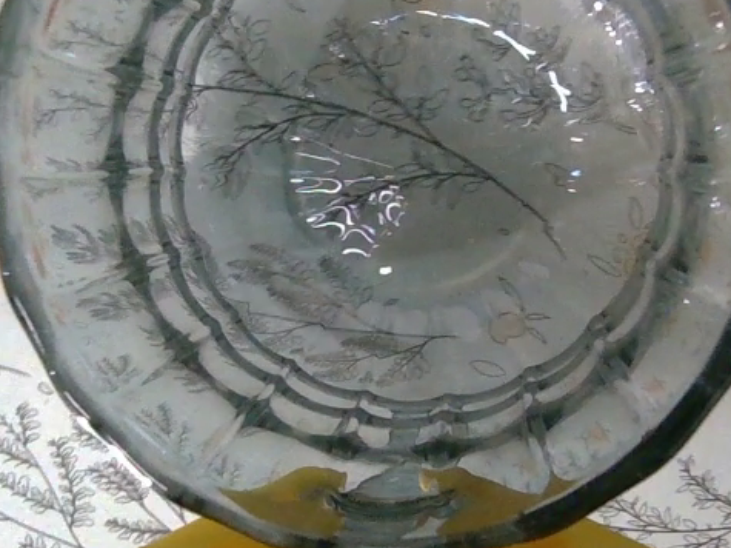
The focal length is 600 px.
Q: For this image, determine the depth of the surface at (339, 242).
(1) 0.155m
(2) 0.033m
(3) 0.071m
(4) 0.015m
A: (1)
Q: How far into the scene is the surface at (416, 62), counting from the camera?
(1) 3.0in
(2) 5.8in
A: (2)
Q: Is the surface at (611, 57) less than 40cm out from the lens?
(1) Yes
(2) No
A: (1)
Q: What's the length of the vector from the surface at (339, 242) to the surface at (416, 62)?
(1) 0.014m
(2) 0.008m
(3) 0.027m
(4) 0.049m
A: (4)
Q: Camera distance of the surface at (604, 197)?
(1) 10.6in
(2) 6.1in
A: (2)
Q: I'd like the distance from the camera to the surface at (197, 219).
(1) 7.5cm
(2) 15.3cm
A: (2)
